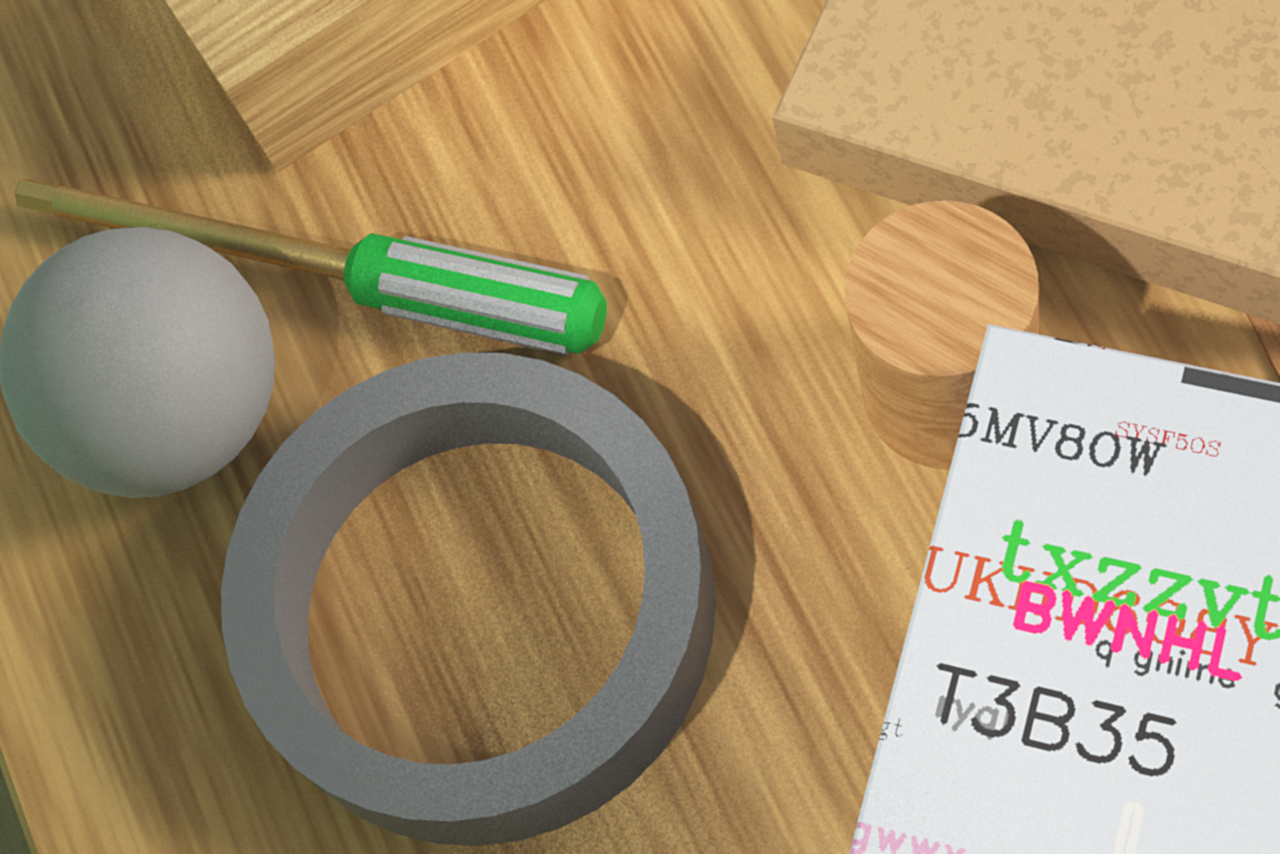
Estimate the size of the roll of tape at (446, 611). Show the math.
Physical size ≈ 9.7 cm
Edge pixels: (249, 710), (686, 492)
Apparent size = √((686 − 249)² + (710 − 492)²) = 488 px
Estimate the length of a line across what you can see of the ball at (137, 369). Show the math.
Physical size ≈ 5.5 cm
Edge pixels: (137, 228), (137, 497)
Apparent size = 497 − 228 = 269 px
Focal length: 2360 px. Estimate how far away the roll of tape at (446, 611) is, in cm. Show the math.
Distance = focal length × physical size ÷ apparent size = 2360 × 9.7 ÷ 488 = 46.9 cm
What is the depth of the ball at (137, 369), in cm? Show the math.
Distance = focal length × physical size ÷ apparent size = 2360 × 5.5 ÷ 269 = 48.3 cm
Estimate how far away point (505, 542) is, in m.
0.500
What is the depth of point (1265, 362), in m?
0.489
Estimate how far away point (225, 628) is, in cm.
47.7
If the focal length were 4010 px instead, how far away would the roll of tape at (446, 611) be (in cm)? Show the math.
Distance = focal length × physical size ÷ apparent size = 4010 × 9.7 ÷ 488 = 79.7 cm
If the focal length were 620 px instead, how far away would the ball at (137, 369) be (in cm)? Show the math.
Distance = focal length × physical size ÷ apparent size = 620 × 5.5 ÷ 269 = 12.7 cm
